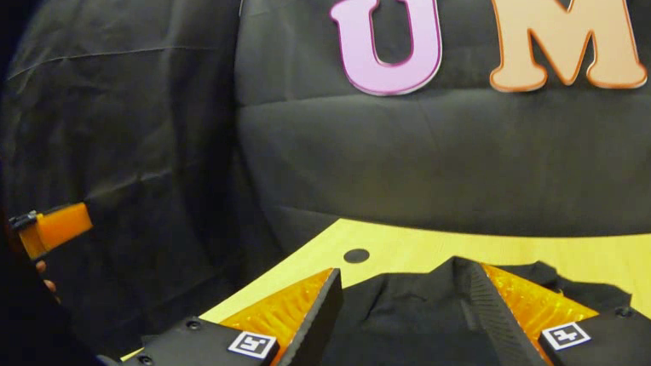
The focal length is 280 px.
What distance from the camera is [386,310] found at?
0.38 meters

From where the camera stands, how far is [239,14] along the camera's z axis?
86.2cm

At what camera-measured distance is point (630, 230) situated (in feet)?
1.06

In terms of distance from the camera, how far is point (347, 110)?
69.5 cm

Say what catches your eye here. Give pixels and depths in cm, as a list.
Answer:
- black garment (404, 345): 28.9 cm

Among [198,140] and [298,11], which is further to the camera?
[198,140]

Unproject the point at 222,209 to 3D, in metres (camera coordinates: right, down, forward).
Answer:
(-0.385, 0.109, 0.986)

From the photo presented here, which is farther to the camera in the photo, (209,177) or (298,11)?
(209,177)

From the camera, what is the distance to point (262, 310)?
0.11 m

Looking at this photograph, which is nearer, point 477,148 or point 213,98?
point 477,148

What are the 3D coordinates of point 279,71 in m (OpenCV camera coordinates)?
(-0.161, -0.383, 0.806)

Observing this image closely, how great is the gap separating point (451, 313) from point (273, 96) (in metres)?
0.81

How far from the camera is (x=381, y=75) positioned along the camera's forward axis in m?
0.61

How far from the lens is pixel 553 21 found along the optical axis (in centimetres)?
32.2

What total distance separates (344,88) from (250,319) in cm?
67.4

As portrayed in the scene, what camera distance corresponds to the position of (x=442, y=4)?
455mm

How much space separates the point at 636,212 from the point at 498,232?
1.139ft

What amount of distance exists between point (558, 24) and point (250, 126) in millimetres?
956
